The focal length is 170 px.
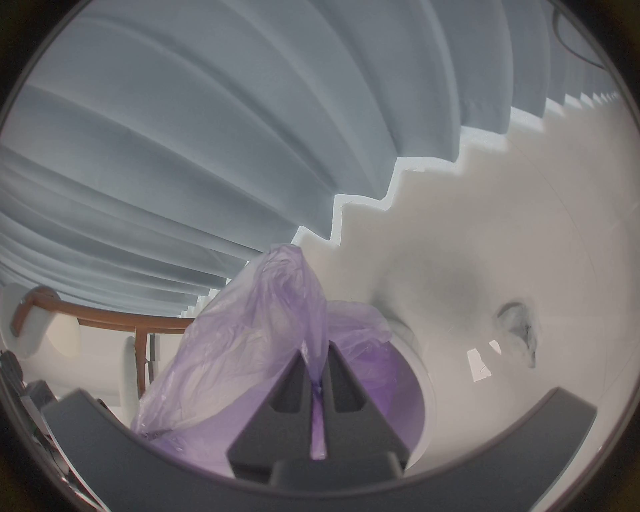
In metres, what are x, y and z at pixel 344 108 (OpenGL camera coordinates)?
(0.039, 0.229, -0.213)

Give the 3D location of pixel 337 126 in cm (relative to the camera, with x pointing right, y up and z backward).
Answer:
(3.2, 22.3, -25.0)

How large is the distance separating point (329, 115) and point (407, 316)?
0.41 m

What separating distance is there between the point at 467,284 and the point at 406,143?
35.7 cm

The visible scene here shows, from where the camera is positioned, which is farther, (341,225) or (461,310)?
(341,225)

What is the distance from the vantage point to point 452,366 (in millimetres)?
246

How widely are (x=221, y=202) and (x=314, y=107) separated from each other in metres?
0.28

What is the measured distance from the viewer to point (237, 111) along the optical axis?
0.696 feet

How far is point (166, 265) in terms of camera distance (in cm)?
51.4

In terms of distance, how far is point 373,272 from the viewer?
0.40m

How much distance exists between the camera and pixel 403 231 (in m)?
0.37

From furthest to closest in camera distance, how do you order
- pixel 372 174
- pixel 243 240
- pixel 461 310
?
pixel 243 240 > pixel 372 174 > pixel 461 310

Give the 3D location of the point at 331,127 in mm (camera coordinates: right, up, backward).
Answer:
(22, 229, -262)

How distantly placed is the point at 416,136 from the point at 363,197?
21.1 cm

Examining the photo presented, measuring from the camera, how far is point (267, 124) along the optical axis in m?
0.26

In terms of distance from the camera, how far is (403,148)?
375 mm

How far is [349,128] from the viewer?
246 mm

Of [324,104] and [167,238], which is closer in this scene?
[324,104]

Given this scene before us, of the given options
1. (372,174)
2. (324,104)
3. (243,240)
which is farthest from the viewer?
(243,240)

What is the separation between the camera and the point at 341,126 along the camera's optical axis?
0.24m

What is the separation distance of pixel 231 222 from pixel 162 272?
398 mm

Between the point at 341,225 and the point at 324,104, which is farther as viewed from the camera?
the point at 341,225

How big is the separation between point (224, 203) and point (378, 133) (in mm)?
364
